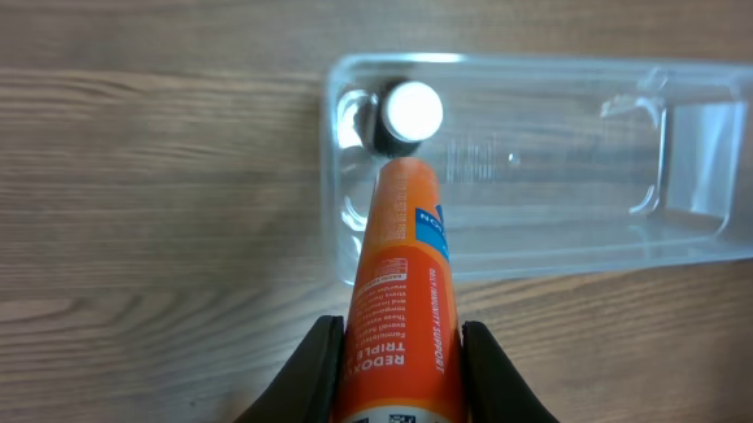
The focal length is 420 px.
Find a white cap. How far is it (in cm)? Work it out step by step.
Location: (413, 107)
Opposite edges: (382, 112), (442, 112)
Size in the image = 442 − 382 = 60 px
True size ≈ 3.1 cm
Distance from the camera = focal length × true size ÷ size in the image = 420 × 3.1 ÷ 60 = 21.7 cm
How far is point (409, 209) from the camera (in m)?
0.131
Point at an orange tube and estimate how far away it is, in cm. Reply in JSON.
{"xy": [401, 356], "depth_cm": 7.8}
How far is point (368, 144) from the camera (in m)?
0.330
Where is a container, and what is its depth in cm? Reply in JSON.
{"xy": [609, 161], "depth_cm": 37.5}
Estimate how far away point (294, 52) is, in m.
0.311
